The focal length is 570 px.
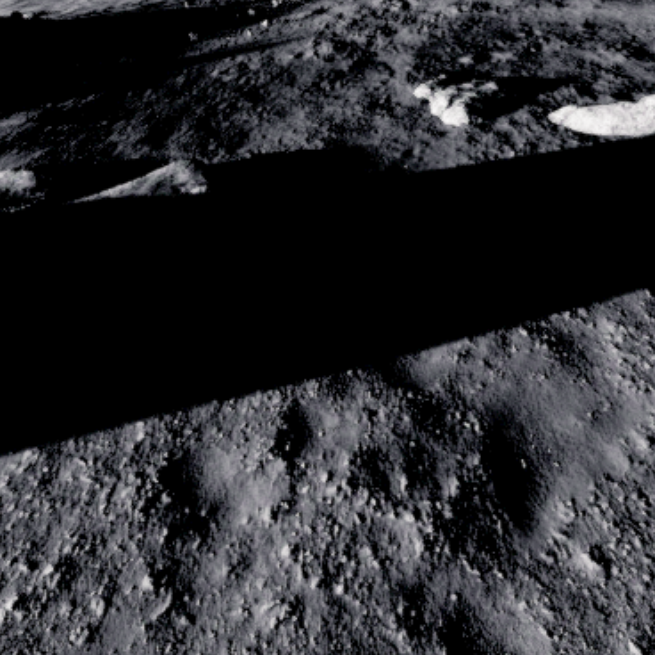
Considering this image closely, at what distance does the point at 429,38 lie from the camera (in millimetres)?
15196

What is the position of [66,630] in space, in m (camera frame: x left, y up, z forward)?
(1.81, -2.14, 4.63)

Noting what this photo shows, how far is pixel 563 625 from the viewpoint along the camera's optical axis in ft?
12.2

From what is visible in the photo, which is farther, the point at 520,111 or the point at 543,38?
the point at 543,38

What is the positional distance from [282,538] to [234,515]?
0.50m

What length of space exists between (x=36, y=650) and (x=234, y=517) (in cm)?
152

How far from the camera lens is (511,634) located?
3781 millimetres

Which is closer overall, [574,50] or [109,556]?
[109,556]

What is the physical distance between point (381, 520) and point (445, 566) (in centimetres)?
62

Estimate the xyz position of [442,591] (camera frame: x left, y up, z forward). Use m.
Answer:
(-0.84, -1.82, 4.09)

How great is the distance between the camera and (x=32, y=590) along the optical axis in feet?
16.2

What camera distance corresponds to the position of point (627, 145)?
815 centimetres

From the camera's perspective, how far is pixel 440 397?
5344mm

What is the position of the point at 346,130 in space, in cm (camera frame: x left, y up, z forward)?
(-43, 389, 1091)

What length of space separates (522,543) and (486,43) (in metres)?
13.5

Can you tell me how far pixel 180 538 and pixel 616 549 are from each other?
3.35 m

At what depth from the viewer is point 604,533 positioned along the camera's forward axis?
4.06 m

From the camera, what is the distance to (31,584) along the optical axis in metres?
4.99

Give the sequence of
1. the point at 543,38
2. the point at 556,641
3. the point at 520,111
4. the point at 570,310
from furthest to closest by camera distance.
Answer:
1. the point at 543,38
2. the point at 520,111
3. the point at 570,310
4. the point at 556,641

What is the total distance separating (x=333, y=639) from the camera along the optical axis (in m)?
4.08

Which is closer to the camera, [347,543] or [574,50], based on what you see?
[347,543]

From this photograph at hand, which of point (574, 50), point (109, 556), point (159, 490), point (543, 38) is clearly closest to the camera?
point (109, 556)

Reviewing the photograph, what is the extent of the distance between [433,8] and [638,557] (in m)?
18.9
